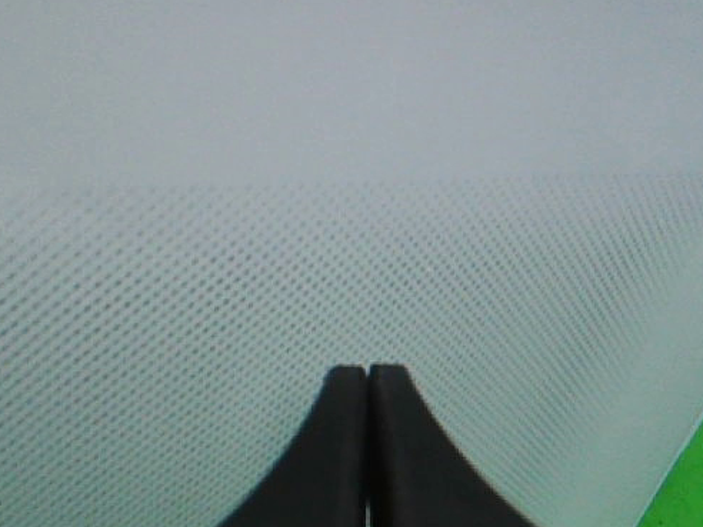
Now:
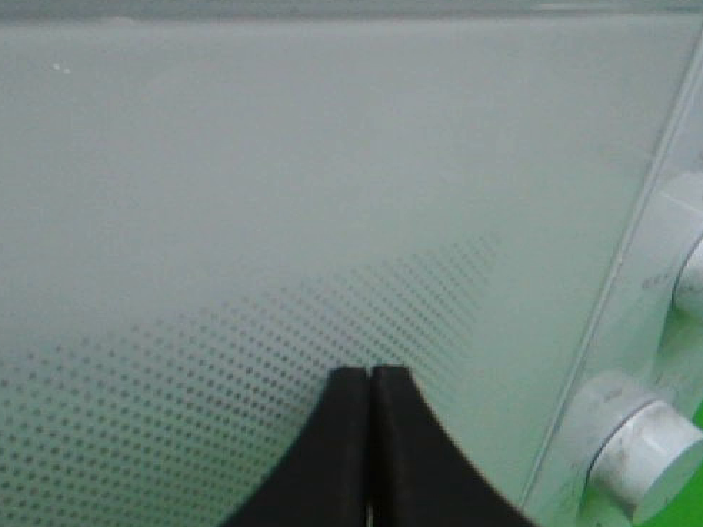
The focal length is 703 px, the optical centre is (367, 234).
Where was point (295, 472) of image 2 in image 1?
on the gripper
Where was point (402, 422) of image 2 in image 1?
on the gripper
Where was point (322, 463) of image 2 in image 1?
on the gripper
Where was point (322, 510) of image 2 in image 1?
on the gripper
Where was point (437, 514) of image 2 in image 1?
on the gripper
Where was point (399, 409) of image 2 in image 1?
on the gripper
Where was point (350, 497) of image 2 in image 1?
on the gripper
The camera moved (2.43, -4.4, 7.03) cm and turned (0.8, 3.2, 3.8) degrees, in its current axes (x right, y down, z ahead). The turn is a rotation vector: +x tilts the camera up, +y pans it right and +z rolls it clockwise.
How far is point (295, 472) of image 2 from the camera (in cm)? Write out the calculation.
Match in image 1: it moves with the camera, so can't triangulate
Estimated depth ≈ 8.4 cm
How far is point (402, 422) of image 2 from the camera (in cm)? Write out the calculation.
Match in image 1: it moves with the camera, so can't triangulate
Estimated depth ≈ 9.5 cm
